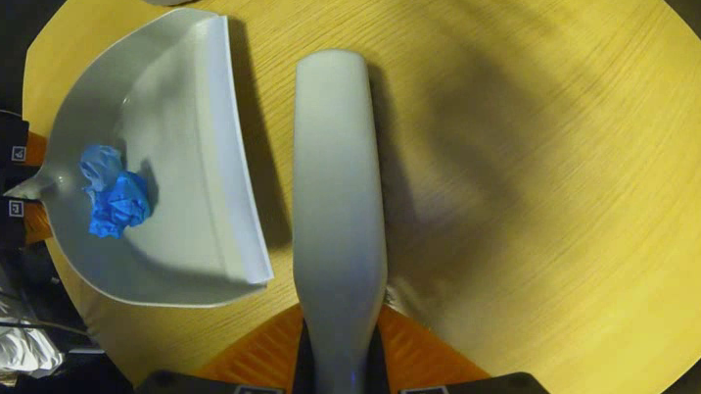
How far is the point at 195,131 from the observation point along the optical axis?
174 mm

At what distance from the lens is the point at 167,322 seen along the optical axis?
0.662 ft

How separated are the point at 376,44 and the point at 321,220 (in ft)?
0.36

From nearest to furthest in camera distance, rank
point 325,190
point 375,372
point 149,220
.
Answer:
1. point 375,372
2. point 325,190
3. point 149,220

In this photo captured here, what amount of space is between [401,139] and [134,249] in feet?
0.69

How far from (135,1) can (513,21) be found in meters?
0.30

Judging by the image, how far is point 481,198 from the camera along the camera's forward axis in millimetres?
145

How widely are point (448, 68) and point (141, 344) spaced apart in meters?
0.35

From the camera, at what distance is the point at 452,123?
145 millimetres

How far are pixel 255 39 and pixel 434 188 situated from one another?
0.14m

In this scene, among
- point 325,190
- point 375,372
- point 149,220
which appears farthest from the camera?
point 149,220

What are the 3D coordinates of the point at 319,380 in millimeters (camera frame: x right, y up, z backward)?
(-11, -79, -99)

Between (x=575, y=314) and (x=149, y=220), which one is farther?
(x=149, y=220)

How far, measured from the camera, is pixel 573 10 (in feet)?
0.40

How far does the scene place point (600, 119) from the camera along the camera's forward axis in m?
0.13

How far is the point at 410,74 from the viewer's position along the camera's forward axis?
14.7 centimetres

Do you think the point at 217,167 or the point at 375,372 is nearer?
the point at 375,372

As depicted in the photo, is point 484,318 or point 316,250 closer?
point 316,250

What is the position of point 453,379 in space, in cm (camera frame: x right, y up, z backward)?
(3.4, -6.8, -8.1)

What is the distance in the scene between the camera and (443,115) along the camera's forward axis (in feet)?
0.48

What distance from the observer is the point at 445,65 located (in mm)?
143

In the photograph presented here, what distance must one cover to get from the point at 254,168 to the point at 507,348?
0.612 ft

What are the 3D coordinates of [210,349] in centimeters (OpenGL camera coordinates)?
(-10.5, -13.5, -19.6)
